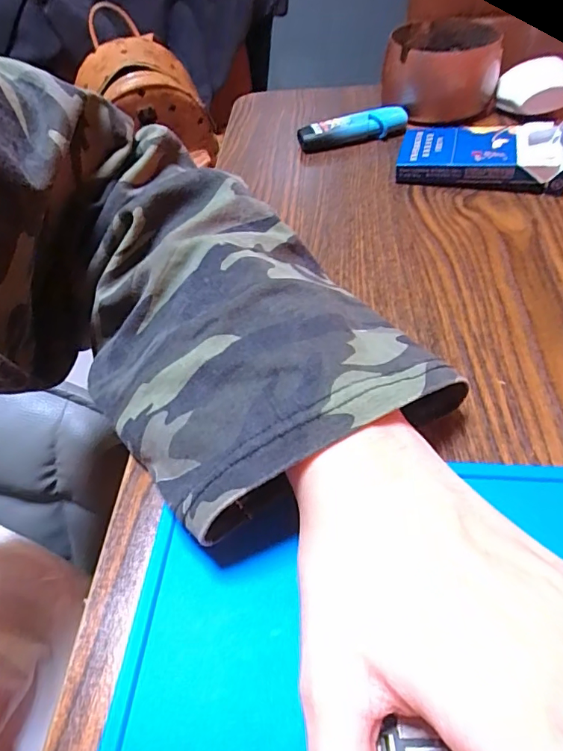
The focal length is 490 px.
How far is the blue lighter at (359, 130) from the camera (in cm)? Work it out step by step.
Edge pixels: (297, 139), (408, 118)
Real span ≈ 8.6 cm
Span in pixels = √((408 − 297)² + (139 − 118)²) = 113 px
Distance = focal length × real span / span in pixels = 490 × 8.6 / 113 = 37.3 cm
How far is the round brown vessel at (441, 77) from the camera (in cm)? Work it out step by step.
Edge pixels: (381, 71), (500, 71)
Real span ≈ 9.4 cm
Span in pixels = 500 − 381 = 119 px
Distance = focal length × real span / span in pixels = 490 × 9.4 / 119 = 38.7 cm
